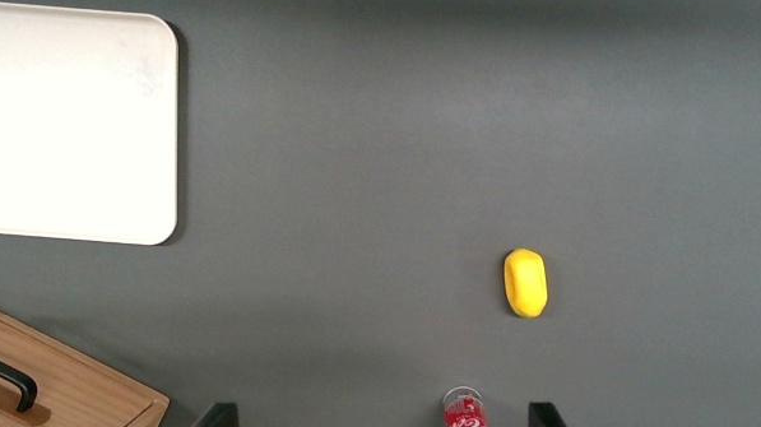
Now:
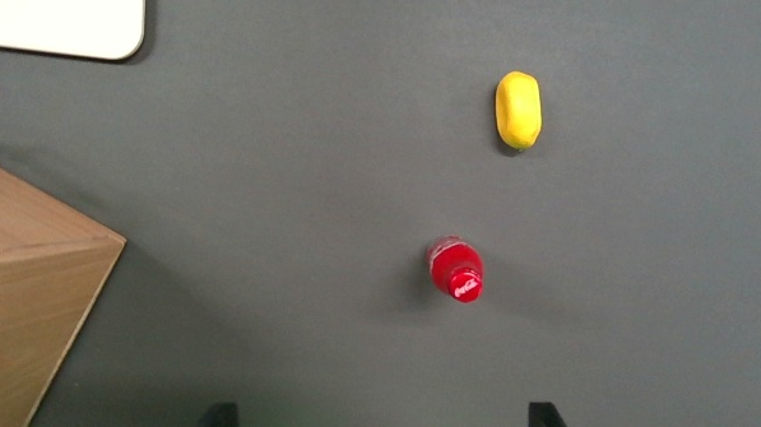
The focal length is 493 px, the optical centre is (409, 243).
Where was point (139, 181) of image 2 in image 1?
[178, 347]
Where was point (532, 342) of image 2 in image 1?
out of view
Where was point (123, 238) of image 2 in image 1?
[166, 399]
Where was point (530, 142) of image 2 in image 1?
[537, 313]
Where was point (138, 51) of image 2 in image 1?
[172, 235]
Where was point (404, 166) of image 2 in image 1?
[420, 329]
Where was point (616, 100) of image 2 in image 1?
[617, 263]
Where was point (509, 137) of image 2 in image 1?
[517, 309]
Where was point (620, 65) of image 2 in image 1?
[620, 232]
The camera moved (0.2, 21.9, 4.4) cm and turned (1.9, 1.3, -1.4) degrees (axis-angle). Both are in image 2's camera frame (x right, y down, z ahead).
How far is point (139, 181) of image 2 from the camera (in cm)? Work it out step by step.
Same point in image 1: (178, 347)
Lens distortion: small
With the camera's turn undone = (178, 347) rotated by (-1.9, -1.3, 1.4) degrees = (160, 360)
Shift in y = 360 - 181 = 179 px
Pixels from centre = 360 - 243 = 117 px
Depth = (focal length * move down - pixels from centre * move ahead) / shift = (493 * 21.9 - 117 * 4.4) / 179 = (10796.7 - 514.8) / 179 = 10281.9 / 179 = 57.4 cm
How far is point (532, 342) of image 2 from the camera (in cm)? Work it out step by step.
Same point in image 1: out of view, so can't triangulate
Depth by eye: about 60.6 cm
